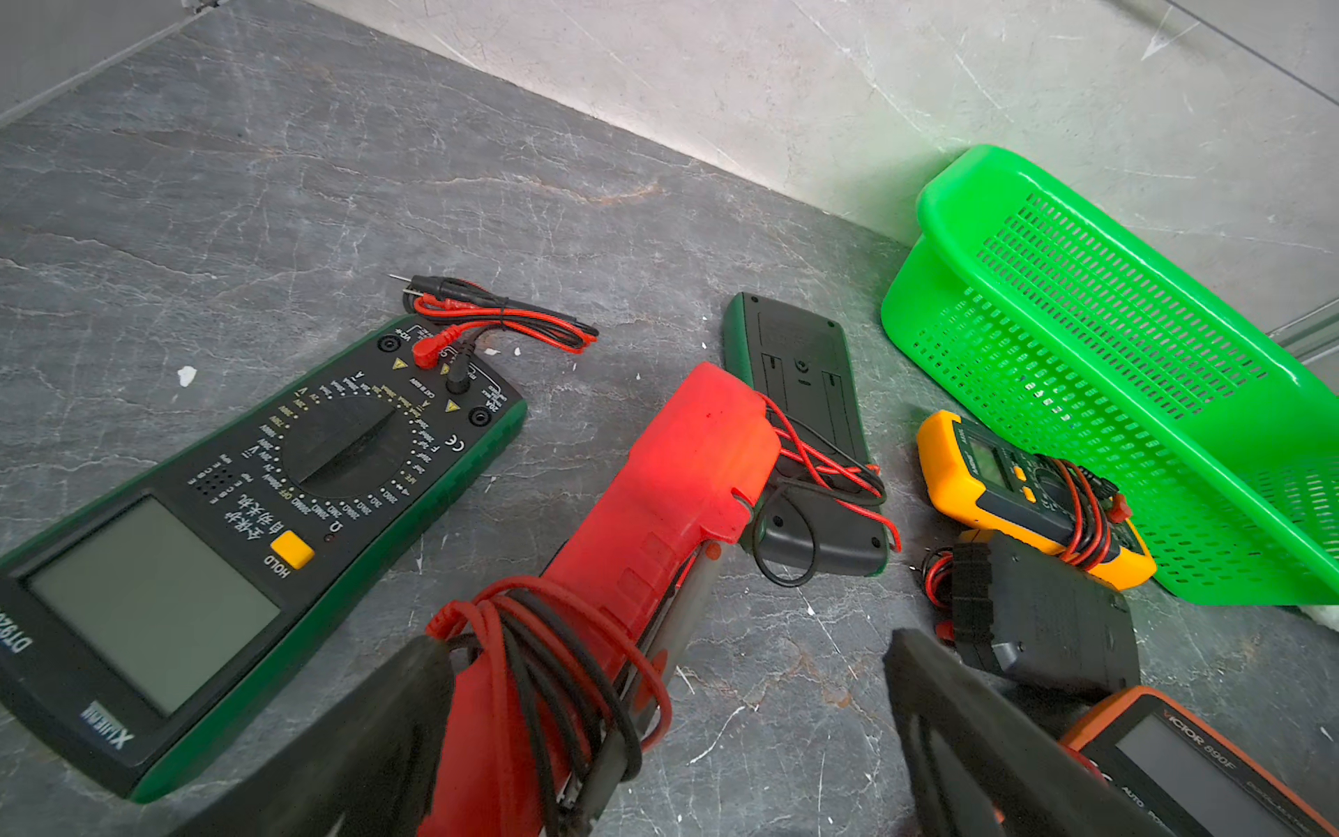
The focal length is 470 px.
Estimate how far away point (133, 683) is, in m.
0.14
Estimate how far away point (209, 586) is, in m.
0.16
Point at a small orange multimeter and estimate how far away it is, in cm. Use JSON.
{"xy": [1164, 759], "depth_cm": 20.4}
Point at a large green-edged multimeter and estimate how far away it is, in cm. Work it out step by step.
Position in the image: (169, 602)
Edge pixels: (166, 461), (339, 621)
Apparent span = sqrt((339 - 166)^2 + (621 - 461)^2) = 236 px
Physical span ≈ 8.2 cm
Depth = focal length * physical span / apparent span = 470 * 8.2 / 236 = 16.3 cm
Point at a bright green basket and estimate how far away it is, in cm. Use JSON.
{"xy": [1220, 425], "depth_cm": 41.0}
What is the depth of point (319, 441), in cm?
18.9
